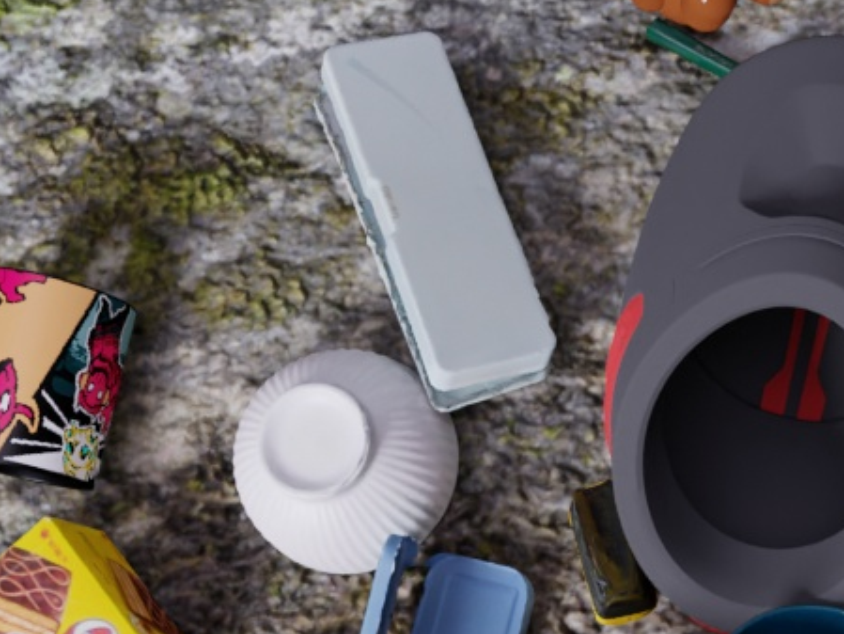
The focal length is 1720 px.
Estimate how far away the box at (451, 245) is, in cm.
88.7
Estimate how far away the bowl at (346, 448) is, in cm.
87.8
